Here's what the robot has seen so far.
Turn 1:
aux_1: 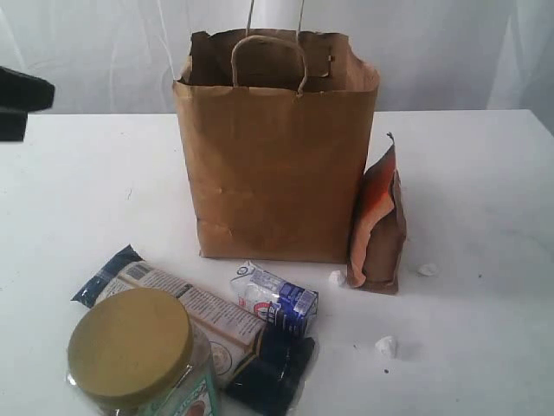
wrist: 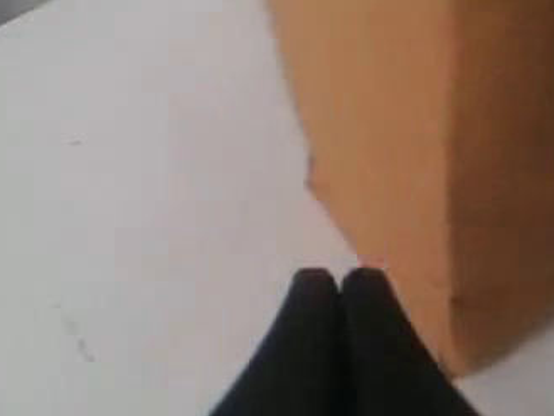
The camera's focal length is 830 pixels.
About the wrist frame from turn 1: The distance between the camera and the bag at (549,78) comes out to 9.0 in.
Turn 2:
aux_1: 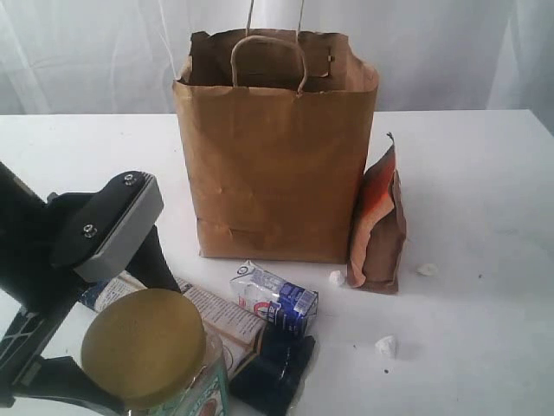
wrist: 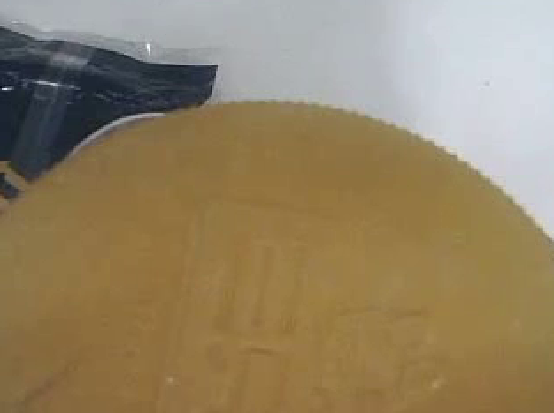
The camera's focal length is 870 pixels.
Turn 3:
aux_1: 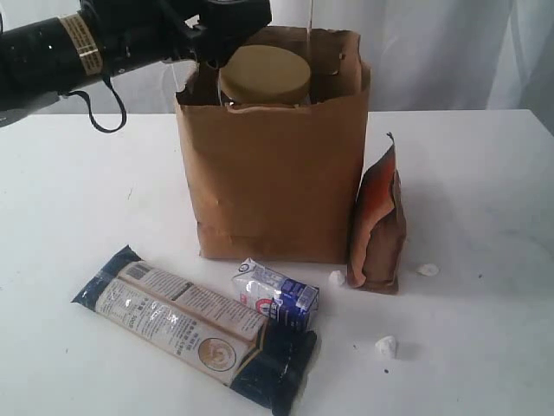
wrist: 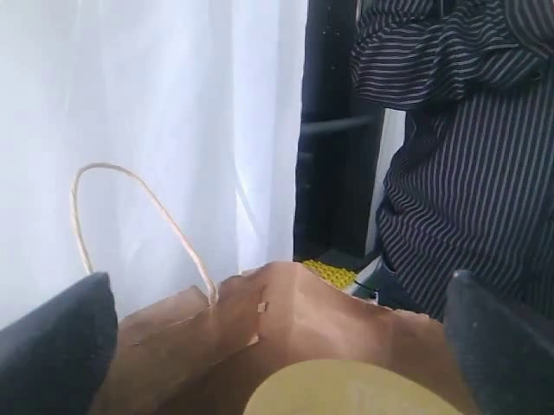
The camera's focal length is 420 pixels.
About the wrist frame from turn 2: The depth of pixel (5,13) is 10.8 in.
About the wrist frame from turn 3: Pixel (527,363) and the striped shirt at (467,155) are 20.7 in apart.
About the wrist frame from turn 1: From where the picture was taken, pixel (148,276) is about 18.6 in away.
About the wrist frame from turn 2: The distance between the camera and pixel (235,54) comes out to 10.7 in.
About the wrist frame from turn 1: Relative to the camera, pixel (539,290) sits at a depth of 14.0 in.
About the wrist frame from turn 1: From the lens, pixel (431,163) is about 10.4 in away.
